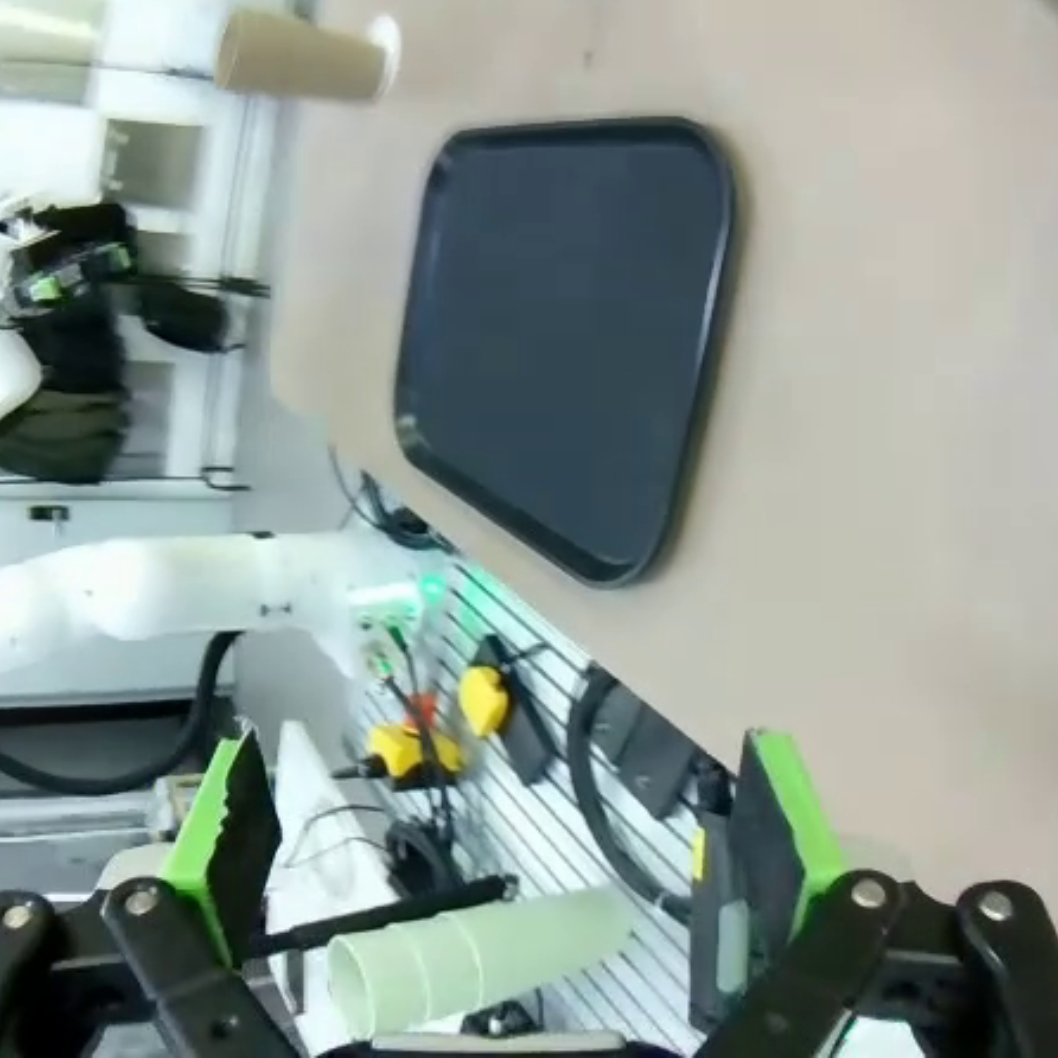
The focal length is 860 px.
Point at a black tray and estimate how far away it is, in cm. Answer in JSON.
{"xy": [565, 304], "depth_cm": 52.3}
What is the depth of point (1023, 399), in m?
0.278
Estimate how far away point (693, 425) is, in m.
0.423
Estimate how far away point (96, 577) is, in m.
0.796
